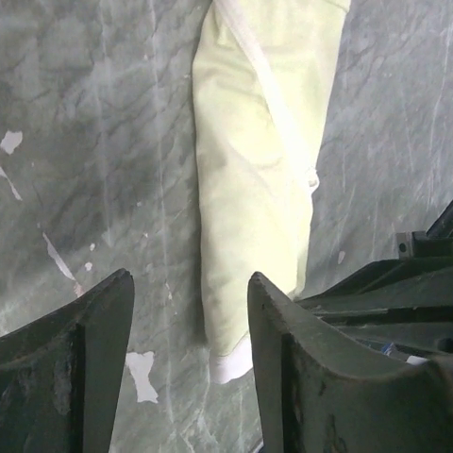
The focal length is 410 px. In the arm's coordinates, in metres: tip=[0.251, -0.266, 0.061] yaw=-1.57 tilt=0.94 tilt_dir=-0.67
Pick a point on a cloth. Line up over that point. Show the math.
Cloth: at (266, 56)
Spot straight below the gripper: (121, 249)
Offset right in the picture ≈ 0.070 m
Offset up in the picture ≈ 0.091 m
Picture right, in the arm's axes = (cos(yaw), sin(yaw)) = (cos(-1.57), sin(-1.57)) = (0.001, -1.000)
Picture up, in the arm's axes = (-sin(yaw), cos(yaw)) = (1.000, 0.001)
Move = offset right × picture right + offset up × picture up = 0.070 × (0.001, -1.000) + 0.091 × (1.000, 0.001) = (0.091, -0.070) m
New position = tip + move = (0.251, -0.266) + (0.091, -0.070) = (0.342, -0.336) m
Distance to move = √(0.091² + (-0.070)²) = 0.115 m
Already lined up (within 0.02 m)? 0.115 ≥ 0.02, so no
